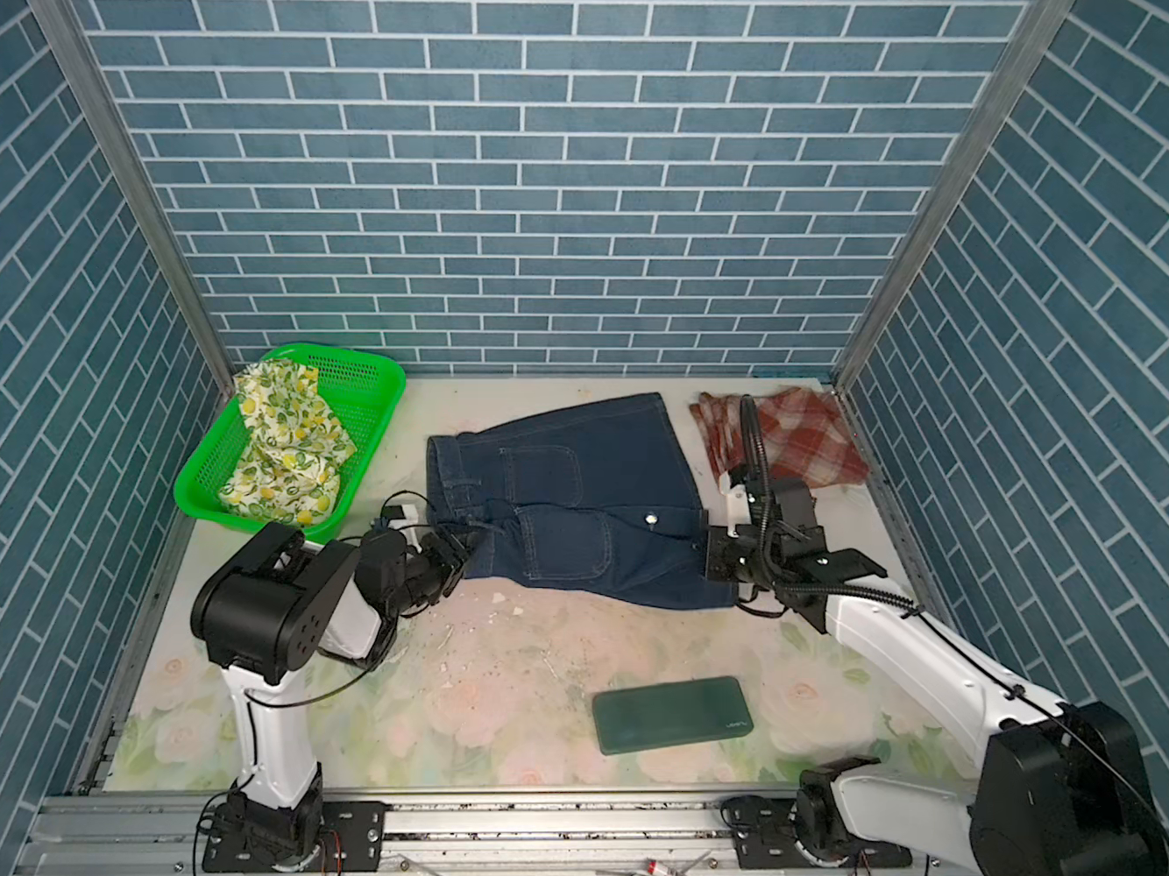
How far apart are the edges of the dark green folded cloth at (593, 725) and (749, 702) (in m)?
0.20
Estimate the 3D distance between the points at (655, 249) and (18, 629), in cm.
101.3
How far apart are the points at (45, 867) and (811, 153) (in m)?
1.34
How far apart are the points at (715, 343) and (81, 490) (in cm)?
105.4
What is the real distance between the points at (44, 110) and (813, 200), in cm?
106.3
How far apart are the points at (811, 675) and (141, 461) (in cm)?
103.4
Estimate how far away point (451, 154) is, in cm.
94.1
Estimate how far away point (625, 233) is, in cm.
104.6
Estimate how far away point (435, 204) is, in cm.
100.1
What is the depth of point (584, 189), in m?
0.99
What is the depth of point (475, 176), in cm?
96.6
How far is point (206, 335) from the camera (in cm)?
116.9
